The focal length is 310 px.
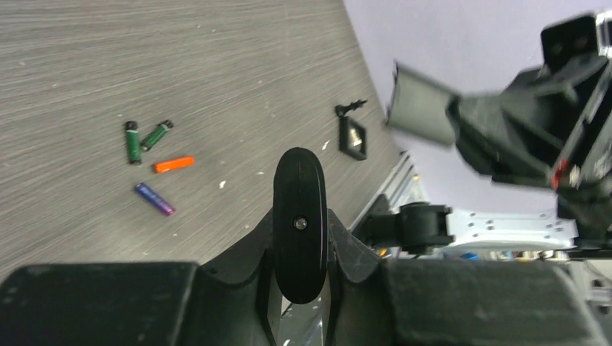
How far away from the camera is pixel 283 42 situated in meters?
0.518

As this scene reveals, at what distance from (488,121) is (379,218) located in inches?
15.66

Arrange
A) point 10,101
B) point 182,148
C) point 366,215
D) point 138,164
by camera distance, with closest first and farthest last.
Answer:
point 10,101 < point 138,164 < point 182,148 < point 366,215

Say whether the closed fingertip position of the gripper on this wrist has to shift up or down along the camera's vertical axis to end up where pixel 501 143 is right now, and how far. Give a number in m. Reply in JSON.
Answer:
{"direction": "up", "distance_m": 0.038}

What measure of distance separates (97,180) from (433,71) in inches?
26.77

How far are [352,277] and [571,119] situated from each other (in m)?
0.233

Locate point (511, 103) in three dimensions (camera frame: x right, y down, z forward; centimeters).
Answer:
(13.8, -4.7, 20.8)

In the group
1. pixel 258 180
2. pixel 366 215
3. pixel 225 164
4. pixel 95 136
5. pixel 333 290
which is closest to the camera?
pixel 333 290

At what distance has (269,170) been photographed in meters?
0.444

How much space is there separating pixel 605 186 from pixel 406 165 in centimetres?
58.2

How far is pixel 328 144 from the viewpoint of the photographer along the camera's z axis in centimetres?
56.4

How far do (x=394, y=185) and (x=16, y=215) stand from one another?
2.178ft

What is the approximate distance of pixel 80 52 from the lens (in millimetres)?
287

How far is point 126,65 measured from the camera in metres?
0.317

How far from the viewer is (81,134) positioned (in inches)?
10.87

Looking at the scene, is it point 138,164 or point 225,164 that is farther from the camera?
point 225,164

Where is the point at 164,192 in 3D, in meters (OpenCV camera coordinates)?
(-0.148, 0.020, 0.324)

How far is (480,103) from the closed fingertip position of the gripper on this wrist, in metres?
0.142

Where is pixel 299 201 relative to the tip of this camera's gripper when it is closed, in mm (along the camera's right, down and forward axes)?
(1, -11, -62)

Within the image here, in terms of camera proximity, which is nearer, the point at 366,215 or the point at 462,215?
the point at 462,215

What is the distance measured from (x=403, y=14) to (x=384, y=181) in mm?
370

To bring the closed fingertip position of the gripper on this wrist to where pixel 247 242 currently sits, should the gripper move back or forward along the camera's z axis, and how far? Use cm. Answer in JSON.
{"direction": "back", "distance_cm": 5.3}

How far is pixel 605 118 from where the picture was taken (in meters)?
0.214

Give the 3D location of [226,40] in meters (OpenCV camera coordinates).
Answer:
(-0.108, -0.182, 0.425)

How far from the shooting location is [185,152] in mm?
349

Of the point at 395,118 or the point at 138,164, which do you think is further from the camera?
the point at 138,164

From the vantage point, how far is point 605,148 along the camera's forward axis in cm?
21.9
